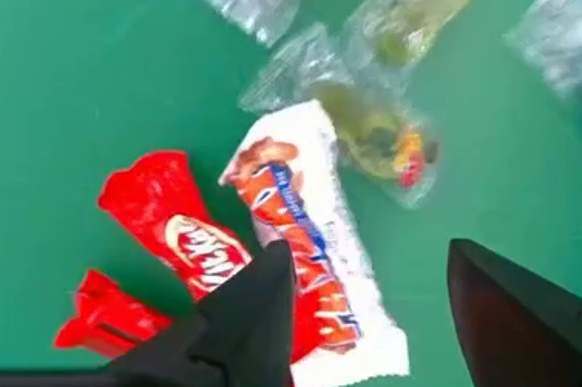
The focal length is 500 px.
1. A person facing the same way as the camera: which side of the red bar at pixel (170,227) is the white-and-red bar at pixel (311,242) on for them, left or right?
right
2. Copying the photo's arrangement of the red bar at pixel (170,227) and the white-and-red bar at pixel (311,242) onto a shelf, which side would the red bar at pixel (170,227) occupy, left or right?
left
